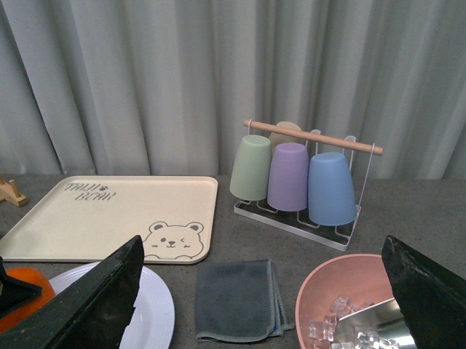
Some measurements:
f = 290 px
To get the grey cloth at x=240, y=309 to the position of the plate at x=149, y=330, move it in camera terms 115 millimetres to the left, 8 millimetres down and 42 millimetres back.
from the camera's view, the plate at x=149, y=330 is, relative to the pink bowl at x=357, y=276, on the left.
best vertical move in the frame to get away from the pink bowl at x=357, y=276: up
